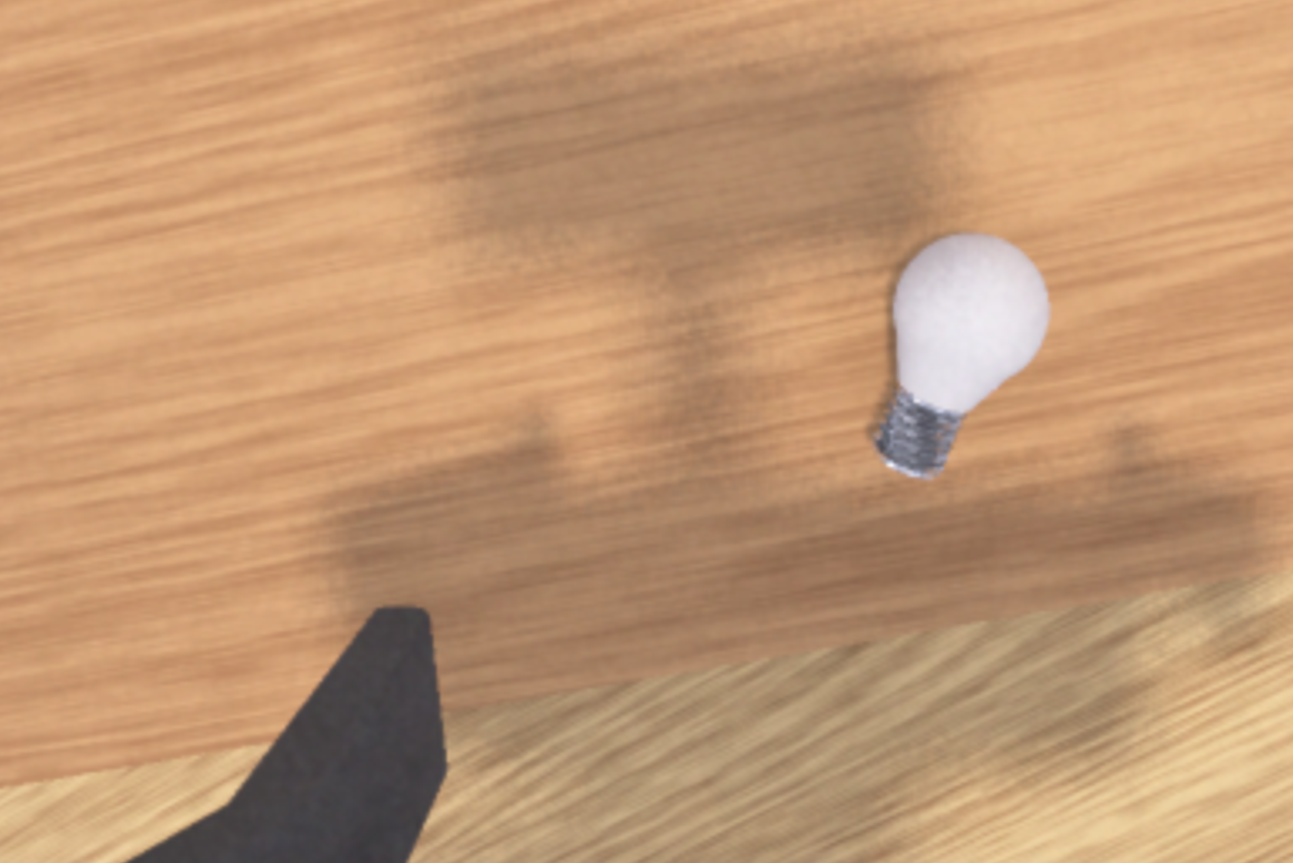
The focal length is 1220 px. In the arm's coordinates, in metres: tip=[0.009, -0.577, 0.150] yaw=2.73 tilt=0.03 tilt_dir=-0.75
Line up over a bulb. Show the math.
Bulb: at (955, 344)
Going straight down, the gripper lands at: (899, 338)
Offset right in the picture ≈ 0.009 m
Offset up in the picture ≈ 0.003 m
Picture right, in the arm's axes = (cos(yaw), sin(yaw)) = (cos(2.73), sin(2.73)) = (-0.916, 0.400)
Picture up, in the arm's axes = (-sin(yaw), cos(yaw)) = (-0.400, -0.916)
Move = offset right · picture right + offset up · picture up = 0.009 · (-0.916, 0.400) + 0.003 · (-0.400, -0.916) = (-0.009, 0.001) m
New position = tip + move = (0.009, -0.577) + (-0.009, 0.001) = (0.000, -0.576) m
Length of the move = √((-0.009)² + 0.001²) = 0.009 m
Already lined up (within 0.02 m)? 0.009 < 0.02, so yes
